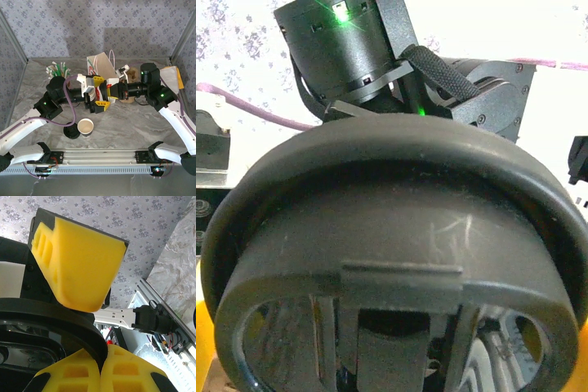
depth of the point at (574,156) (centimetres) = 39.1
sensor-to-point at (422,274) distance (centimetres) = 5.0
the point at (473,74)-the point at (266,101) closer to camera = point at (473,74)
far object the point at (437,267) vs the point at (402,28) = point at (402,28)
